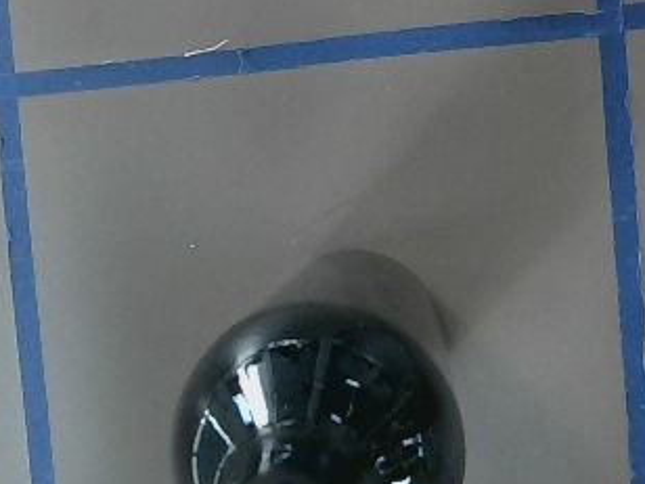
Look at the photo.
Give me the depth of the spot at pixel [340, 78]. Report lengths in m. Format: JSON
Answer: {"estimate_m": 0.376}
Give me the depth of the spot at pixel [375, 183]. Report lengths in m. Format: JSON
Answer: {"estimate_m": 0.379}
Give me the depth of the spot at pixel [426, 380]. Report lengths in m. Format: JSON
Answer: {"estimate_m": 0.233}
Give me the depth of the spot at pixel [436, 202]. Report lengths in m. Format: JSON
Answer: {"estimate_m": 0.377}
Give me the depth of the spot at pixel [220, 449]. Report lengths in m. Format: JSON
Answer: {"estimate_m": 0.223}
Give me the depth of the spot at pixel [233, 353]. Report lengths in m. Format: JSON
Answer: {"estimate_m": 0.233}
